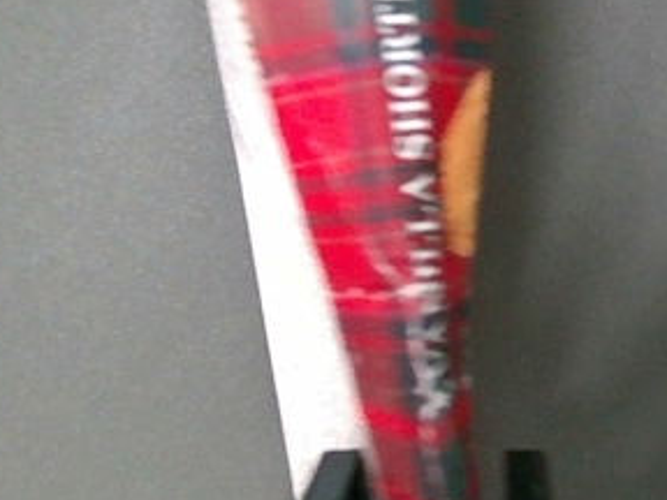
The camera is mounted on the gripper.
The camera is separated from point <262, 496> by 9.7 inches.
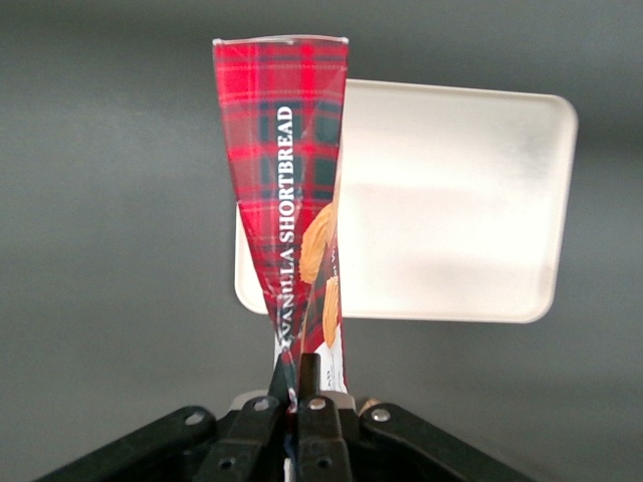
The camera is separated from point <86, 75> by 16.5 inches.
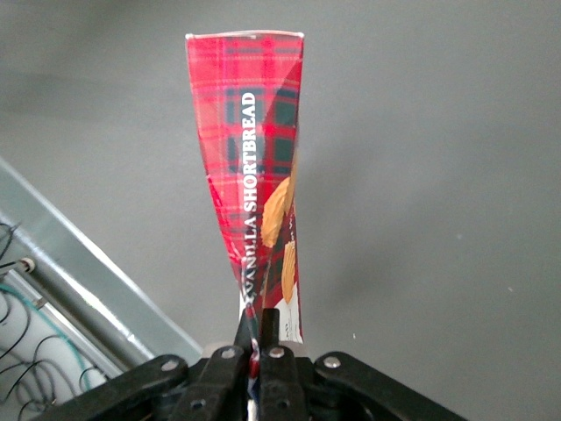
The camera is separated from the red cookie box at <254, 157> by 4.6 inches.
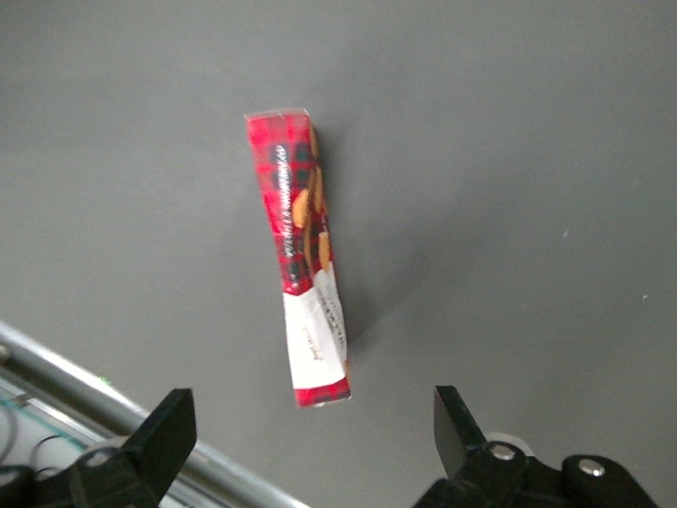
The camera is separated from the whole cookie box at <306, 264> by 11.6 inches.
